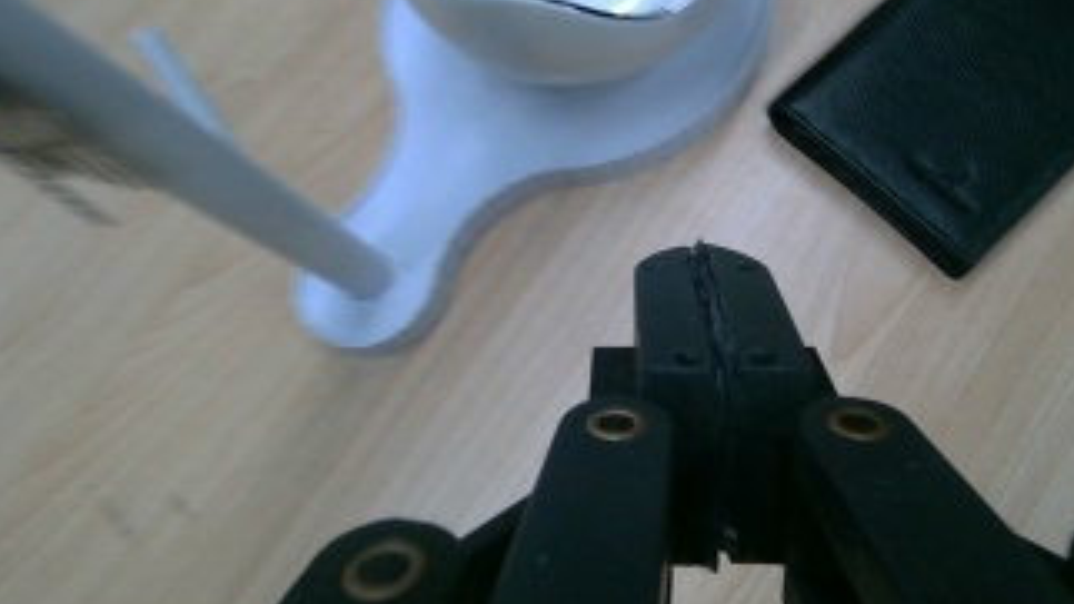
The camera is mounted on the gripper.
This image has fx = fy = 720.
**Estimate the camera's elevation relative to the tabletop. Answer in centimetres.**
around 25.5 cm

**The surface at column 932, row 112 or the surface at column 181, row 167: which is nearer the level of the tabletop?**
the surface at column 932, row 112

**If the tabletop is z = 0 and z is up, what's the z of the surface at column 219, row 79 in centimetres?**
around 0.0 cm

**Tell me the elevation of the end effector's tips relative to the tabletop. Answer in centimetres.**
around 14.6 cm

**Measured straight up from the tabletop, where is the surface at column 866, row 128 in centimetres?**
around 1.7 cm

